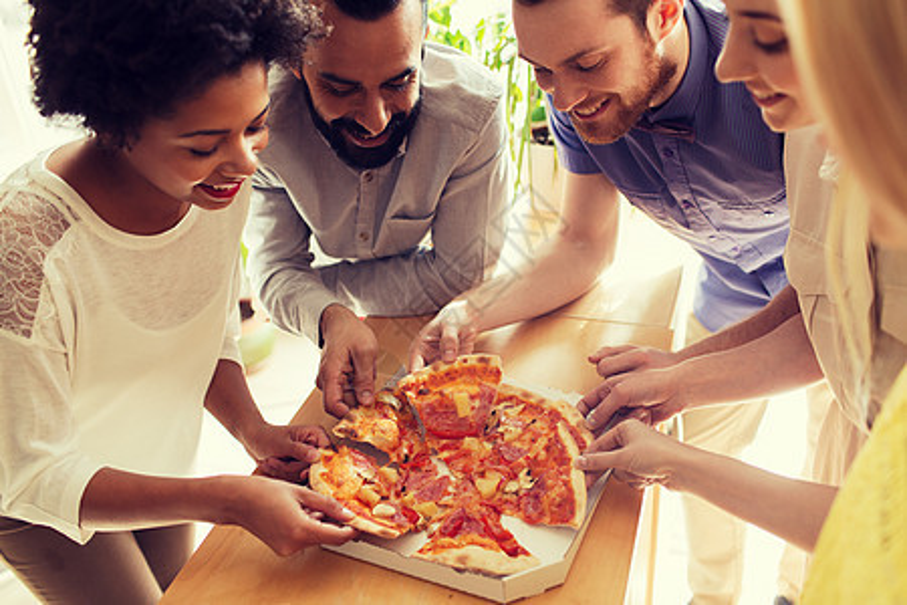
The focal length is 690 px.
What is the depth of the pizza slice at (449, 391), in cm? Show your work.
Edge pixels: (397, 385), (500, 385)
Real span ≈ 18.0 cm
Apparent span = 500 − 397 = 103 px
Distance from the camera = focal length × real span / apparent span = 690 × 18.0 / 103 = 120.6 cm
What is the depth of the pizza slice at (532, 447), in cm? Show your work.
Edge pixels: (539, 393), (539, 526)
Real span ≈ 20.9 cm
Apparent span = 526 − 393 = 133 px
Distance from the camera = focal length × real span / apparent span = 690 × 20.9 / 133 = 108.4 cm
